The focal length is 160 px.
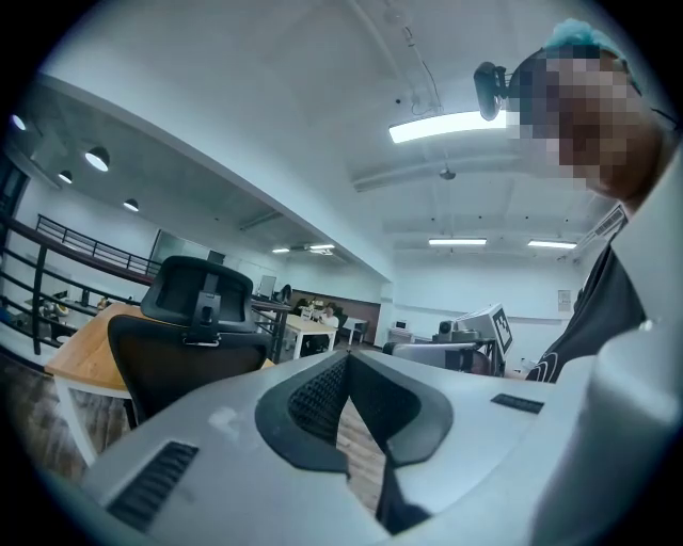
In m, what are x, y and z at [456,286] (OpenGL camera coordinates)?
(3.559, -0.442, -4.450)

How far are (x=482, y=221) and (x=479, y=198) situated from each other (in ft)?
2.869

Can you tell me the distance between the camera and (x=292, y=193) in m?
2.158

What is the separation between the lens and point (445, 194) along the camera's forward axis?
296.7 centimetres

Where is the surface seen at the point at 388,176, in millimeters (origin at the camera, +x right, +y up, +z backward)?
(912, 1905, -2854)

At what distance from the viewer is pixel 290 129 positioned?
198.7cm

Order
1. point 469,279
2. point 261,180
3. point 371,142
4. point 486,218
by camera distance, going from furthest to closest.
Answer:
1. point 469,279
2. point 486,218
3. point 371,142
4. point 261,180

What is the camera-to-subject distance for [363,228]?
396.8 cm

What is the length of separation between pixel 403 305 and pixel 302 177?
4770mm

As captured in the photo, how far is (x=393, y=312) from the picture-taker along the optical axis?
17.570 ft

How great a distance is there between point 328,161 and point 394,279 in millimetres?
4311

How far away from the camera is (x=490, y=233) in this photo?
11.545 feet

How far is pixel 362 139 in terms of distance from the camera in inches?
89.91

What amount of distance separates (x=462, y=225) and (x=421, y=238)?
1313 mm

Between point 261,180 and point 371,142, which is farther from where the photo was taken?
point 371,142

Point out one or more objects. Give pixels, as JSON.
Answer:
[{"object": "chair", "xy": [180, 342]}]

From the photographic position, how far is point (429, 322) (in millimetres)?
4623

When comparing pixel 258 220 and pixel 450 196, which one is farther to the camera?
pixel 258 220
